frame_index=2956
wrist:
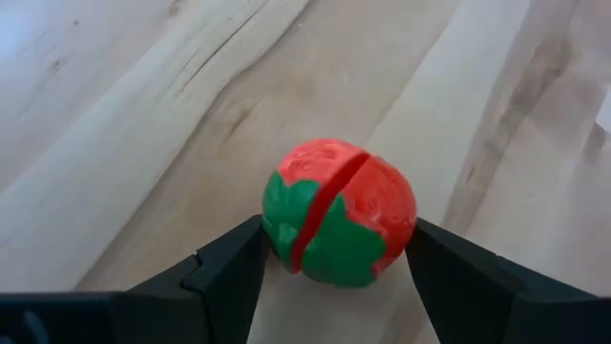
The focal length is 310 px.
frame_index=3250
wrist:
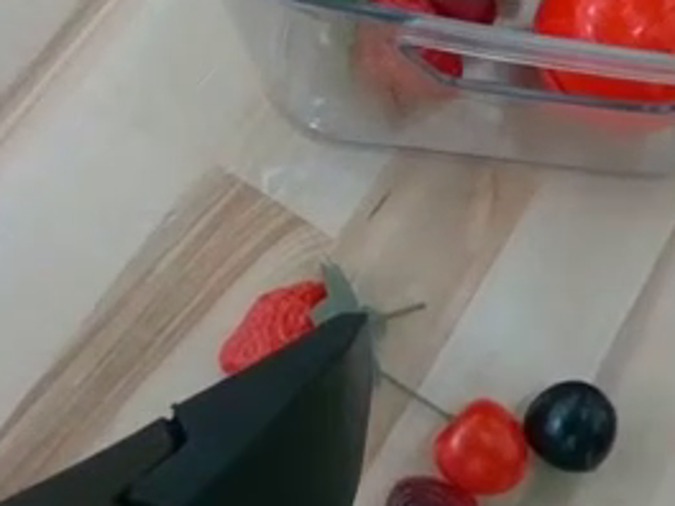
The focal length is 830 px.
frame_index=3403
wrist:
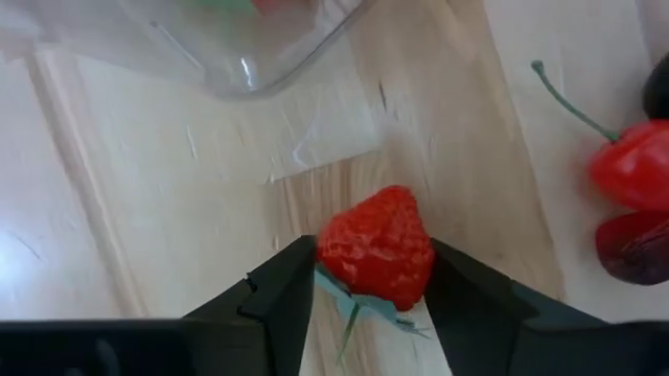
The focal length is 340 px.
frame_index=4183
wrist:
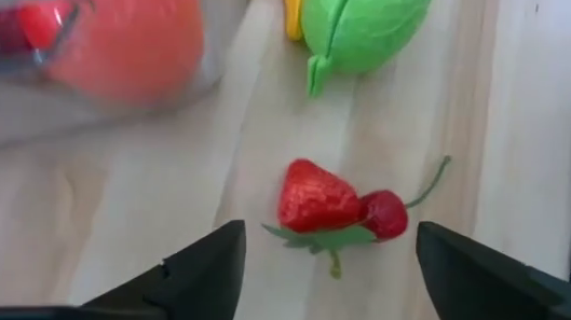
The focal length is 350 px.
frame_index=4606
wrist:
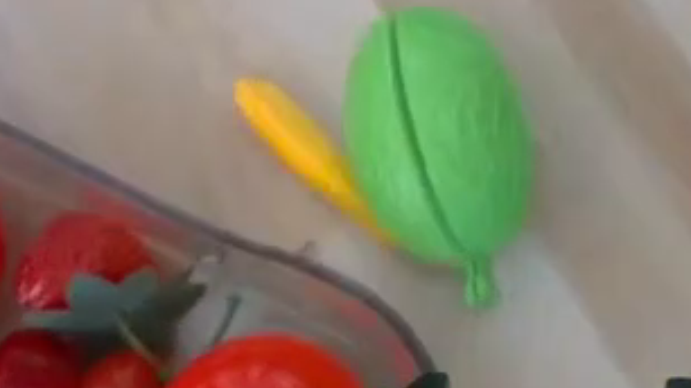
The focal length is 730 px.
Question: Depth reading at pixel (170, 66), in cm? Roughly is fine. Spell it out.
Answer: twenty-four centimetres

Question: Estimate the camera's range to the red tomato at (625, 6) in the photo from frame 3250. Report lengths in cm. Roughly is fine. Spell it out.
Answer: twenty-two centimetres

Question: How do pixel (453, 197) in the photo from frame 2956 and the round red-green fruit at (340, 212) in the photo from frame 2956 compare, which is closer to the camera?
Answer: the round red-green fruit at (340, 212) in the photo from frame 2956

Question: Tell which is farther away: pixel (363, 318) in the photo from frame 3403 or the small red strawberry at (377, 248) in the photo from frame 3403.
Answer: pixel (363, 318) in the photo from frame 3403

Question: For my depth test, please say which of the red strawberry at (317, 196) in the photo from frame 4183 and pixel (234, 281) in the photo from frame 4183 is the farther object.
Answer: the red strawberry at (317, 196) in the photo from frame 4183

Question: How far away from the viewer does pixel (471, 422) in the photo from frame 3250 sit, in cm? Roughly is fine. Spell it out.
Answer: twenty-two centimetres

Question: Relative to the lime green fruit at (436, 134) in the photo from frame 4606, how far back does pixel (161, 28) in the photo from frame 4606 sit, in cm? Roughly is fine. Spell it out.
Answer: six centimetres

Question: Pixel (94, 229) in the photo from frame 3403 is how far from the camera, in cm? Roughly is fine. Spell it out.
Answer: eleven centimetres

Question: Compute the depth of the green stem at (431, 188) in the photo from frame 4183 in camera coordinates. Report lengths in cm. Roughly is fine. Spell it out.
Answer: seventeen centimetres

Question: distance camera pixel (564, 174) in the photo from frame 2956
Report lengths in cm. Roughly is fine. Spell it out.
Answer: fourteen centimetres

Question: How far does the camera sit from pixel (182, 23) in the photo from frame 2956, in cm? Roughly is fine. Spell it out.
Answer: twelve centimetres

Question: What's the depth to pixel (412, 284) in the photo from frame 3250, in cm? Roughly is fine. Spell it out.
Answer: twenty-five centimetres

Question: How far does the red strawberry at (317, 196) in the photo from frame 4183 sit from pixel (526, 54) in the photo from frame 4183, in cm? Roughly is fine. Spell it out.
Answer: sixteen centimetres

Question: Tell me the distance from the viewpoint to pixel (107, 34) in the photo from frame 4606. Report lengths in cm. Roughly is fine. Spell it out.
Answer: twenty-four centimetres

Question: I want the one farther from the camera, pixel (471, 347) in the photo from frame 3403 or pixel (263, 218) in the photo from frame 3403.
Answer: pixel (263, 218) in the photo from frame 3403

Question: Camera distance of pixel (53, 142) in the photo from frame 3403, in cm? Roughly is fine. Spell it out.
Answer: eleven centimetres

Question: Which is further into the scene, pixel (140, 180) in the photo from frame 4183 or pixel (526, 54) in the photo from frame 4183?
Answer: pixel (526, 54) in the photo from frame 4183

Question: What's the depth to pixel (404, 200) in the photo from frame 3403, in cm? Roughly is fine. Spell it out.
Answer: nine centimetres

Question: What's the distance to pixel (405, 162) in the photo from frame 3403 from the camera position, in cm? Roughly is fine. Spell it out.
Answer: eleven centimetres

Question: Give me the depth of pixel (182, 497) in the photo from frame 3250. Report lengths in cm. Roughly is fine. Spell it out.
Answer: seven centimetres

